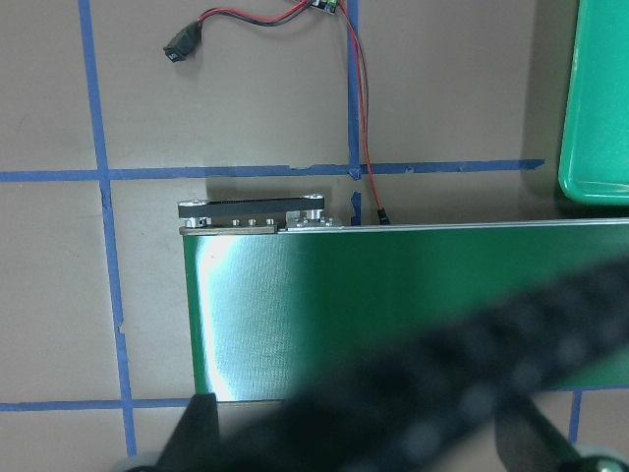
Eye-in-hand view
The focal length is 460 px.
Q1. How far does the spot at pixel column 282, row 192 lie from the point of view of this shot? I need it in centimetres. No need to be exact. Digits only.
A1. 44

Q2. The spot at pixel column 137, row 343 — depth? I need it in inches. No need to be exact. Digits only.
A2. 18

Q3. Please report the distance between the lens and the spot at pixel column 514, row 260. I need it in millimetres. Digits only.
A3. 384

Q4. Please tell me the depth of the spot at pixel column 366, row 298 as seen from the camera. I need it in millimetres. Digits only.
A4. 387

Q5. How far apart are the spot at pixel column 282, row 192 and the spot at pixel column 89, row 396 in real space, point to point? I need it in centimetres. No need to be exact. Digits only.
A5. 29

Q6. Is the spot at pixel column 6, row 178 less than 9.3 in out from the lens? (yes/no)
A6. No.

